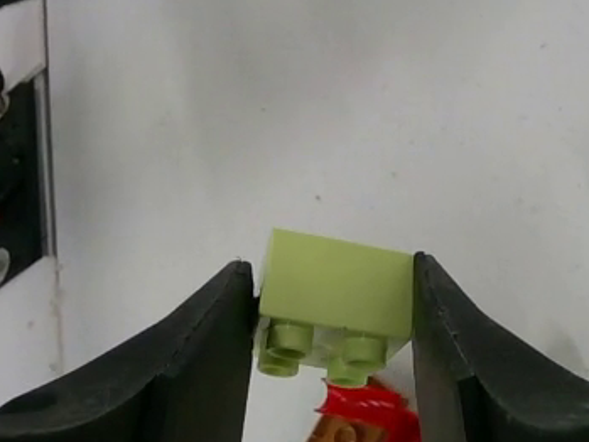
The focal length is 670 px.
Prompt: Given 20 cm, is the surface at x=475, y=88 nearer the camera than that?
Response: no

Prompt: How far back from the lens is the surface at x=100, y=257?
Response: 48.1 cm

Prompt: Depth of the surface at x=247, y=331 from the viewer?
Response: 13.2 cm

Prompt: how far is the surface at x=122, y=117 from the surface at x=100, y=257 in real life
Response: 11.5 cm

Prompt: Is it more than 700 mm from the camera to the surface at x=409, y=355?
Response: no

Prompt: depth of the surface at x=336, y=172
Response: 38.2 cm

